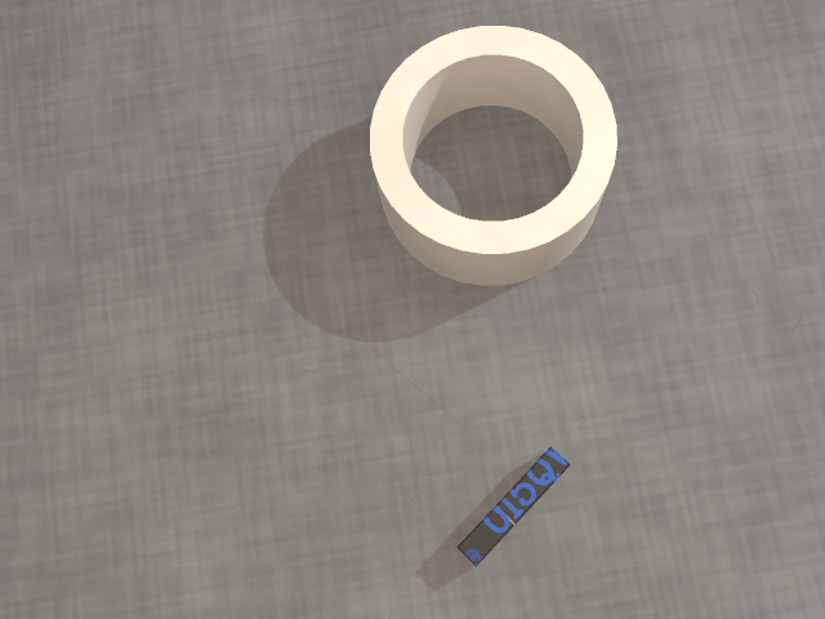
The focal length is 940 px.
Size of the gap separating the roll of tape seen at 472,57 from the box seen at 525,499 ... 8 centimetres
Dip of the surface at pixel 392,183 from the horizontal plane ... 0°
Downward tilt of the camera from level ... 75°
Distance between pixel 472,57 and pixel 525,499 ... 19 centimetres
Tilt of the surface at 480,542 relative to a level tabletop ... 0°
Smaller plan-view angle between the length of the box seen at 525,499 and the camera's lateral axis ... 46°
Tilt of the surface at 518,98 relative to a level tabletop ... 90°
